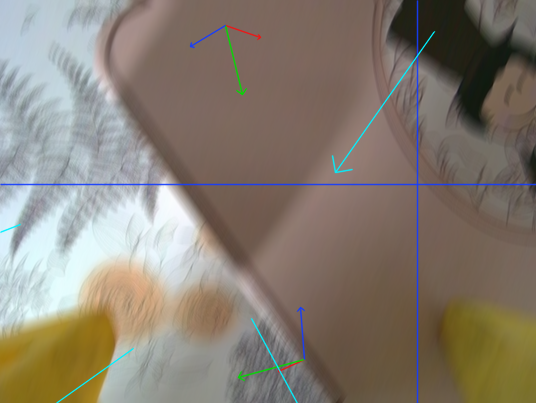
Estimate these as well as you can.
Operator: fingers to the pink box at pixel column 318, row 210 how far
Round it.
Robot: about 3cm
